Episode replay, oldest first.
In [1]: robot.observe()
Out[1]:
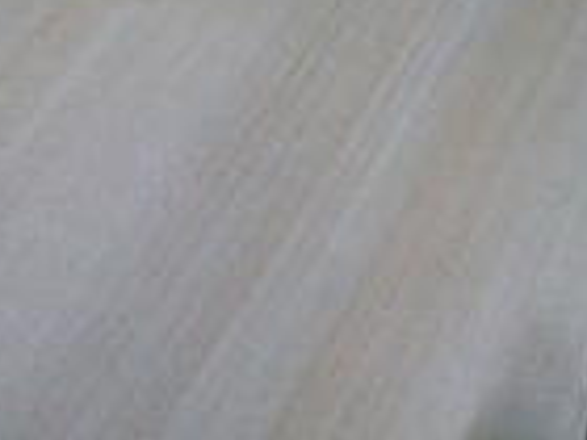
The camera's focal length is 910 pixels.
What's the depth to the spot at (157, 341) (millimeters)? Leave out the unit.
111
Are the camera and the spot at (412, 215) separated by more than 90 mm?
Yes.
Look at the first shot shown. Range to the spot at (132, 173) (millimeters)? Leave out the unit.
124
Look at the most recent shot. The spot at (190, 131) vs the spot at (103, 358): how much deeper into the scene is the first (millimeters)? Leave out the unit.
21
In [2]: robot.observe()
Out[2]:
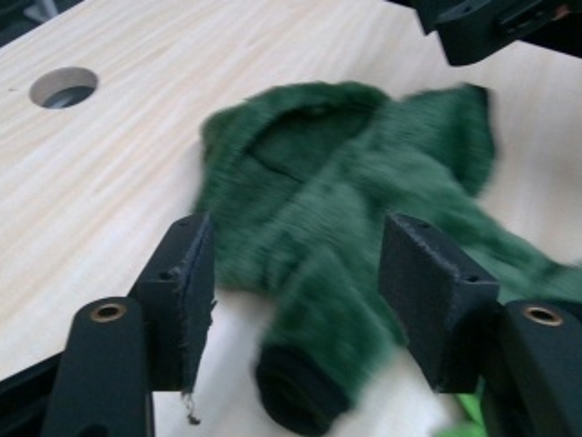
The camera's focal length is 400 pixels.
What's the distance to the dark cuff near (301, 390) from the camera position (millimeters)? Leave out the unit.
144
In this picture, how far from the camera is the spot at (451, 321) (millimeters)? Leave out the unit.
76
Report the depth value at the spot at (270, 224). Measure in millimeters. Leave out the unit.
186
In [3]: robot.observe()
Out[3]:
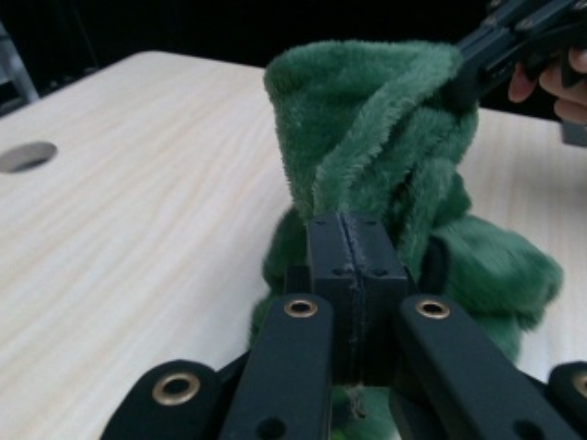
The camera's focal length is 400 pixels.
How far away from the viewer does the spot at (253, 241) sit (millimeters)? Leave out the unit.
267
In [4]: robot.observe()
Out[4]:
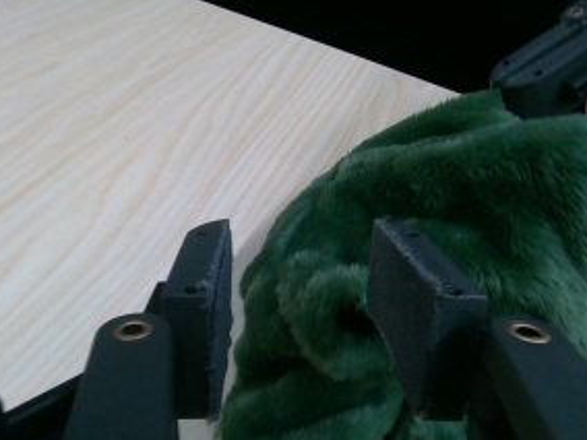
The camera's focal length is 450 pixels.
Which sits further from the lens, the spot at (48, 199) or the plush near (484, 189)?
spot at (48, 199)
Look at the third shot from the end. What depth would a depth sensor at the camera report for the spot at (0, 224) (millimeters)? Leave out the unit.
214
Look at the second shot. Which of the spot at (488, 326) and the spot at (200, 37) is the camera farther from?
spot at (200, 37)
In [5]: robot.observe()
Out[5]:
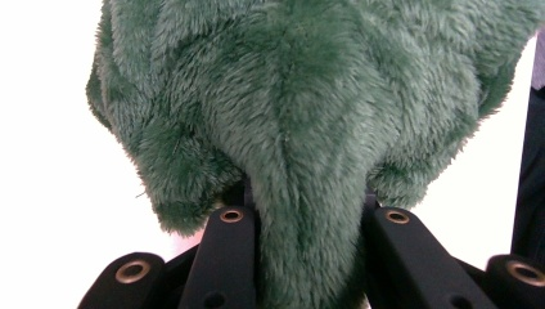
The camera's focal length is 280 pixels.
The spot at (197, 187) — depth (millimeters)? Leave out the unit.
94
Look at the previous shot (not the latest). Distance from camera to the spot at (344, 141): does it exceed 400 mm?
No.
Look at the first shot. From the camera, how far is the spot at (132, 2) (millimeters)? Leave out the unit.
142
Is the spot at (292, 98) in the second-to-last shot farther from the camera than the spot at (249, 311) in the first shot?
Yes.
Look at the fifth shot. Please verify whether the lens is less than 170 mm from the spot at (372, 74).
Yes.
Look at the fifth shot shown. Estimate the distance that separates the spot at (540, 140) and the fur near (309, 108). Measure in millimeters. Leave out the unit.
344
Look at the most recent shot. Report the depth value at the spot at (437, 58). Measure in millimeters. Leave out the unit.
80
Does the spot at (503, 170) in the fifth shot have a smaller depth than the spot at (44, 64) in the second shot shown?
Yes.
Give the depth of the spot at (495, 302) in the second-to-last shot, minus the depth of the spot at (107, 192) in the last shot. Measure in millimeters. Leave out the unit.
-86
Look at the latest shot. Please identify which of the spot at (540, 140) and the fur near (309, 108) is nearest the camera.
fur near (309, 108)
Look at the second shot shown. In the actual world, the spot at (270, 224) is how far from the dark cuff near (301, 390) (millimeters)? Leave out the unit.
74
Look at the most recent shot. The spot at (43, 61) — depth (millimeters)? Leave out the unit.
209
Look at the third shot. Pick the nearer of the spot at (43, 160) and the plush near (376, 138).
plush near (376, 138)
